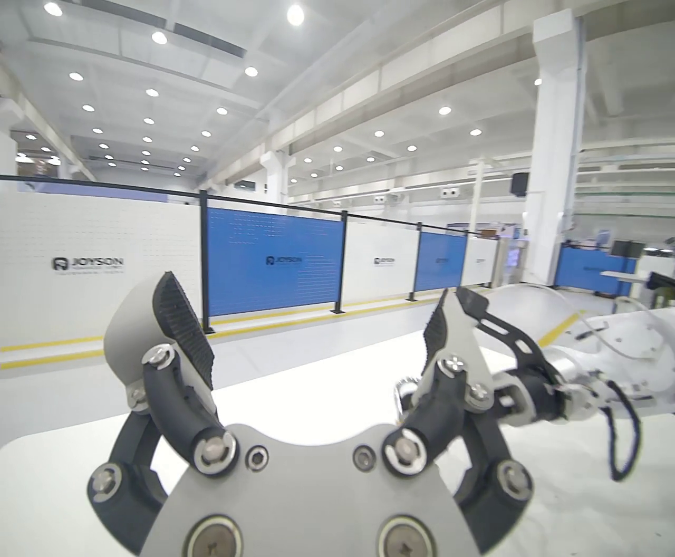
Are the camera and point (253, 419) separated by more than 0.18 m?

Yes.

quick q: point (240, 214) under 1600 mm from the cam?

No.

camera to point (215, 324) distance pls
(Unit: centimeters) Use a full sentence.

Point (215, 324) lies at roughly 217.9 cm from the camera.

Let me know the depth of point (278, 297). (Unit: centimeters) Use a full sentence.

The distance from the camera to point (278, 297) is 248.9 cm.

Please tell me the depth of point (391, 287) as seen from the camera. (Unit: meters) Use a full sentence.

Measured from the camera, point (391, 287) is 3.493 m away.

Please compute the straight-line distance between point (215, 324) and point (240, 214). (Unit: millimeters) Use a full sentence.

The Euclidean distance from point (215, 324) to point (240, 214) measures 964 mm.

